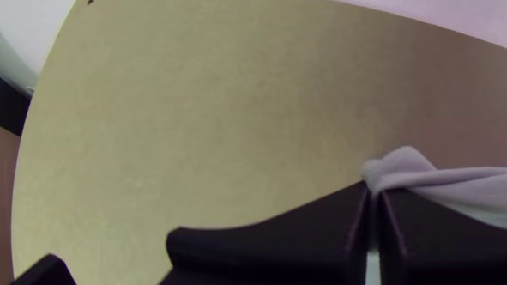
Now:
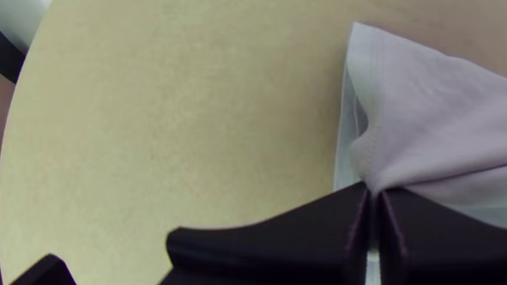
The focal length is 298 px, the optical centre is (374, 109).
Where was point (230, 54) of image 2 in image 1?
out of view
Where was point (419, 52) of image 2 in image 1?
hidden
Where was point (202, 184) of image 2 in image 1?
out of view
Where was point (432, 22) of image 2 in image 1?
hidden
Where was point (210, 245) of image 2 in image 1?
on the gripper
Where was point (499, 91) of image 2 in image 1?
out of view
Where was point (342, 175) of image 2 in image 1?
out of view
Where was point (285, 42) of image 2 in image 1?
hidden
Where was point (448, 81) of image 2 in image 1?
out of view
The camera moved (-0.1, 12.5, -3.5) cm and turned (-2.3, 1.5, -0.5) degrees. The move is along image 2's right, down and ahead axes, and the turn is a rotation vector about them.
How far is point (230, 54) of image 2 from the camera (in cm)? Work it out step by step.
Same point in image 1: out of view, so can't triangulate
Depth ≈ 15.8 cm
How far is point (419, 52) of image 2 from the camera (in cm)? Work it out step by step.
Same point in image 1: hidden, so can't triangulate
Depth ≈ 19.5 cm
